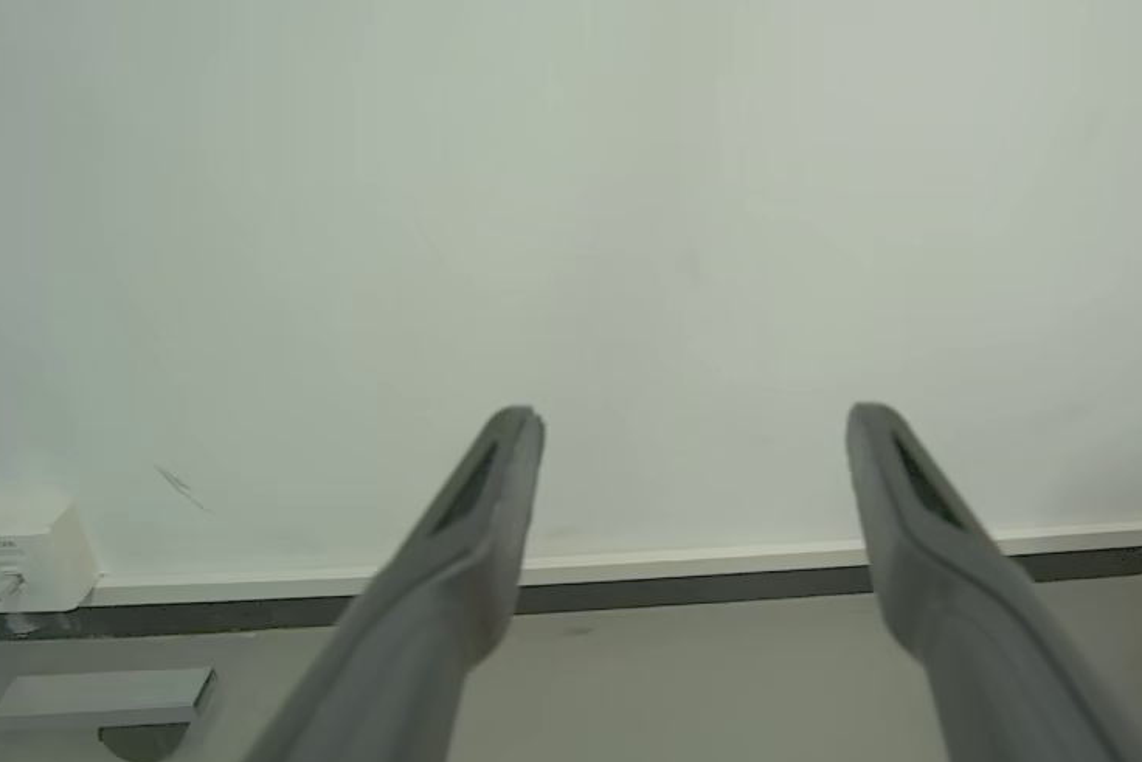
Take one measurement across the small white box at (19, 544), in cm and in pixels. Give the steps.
Physical span ≈ 11.1 cm
Opposite edges: (0, 497), (46, 611)
Span in the image = sqrt((46 - 0)^2 + (611 - 497)^2) = 123 px
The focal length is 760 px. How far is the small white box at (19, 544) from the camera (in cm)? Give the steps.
Distance = focal length * physical span / span in the image = 760 * 11.1 / 123 = 68.6 cm
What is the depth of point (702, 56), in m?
0.560
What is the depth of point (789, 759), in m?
0.645
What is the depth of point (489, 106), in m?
0.561
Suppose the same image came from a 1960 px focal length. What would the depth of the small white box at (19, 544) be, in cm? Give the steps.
Distance = focal length * physical span / span in the image = 1960 * 11.1 / 123 = 176.9 cm
